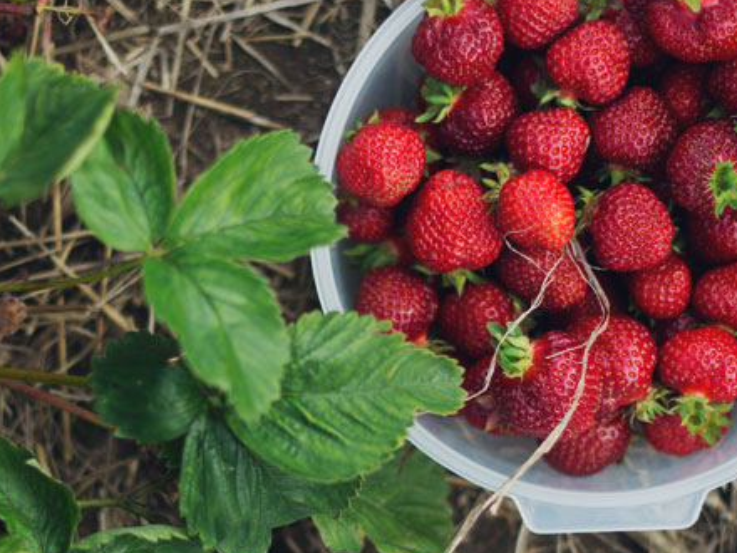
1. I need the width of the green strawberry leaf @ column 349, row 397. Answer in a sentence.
I'd say 71 mm.
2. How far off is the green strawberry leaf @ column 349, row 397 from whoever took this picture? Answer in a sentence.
The green strawberry leaf @ column 349, row 397 sits about 477 mm away.
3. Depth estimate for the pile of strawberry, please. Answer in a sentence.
The camera is 547 mm from the pile of strawberry.
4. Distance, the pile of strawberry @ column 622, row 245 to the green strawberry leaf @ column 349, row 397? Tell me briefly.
~141 mm
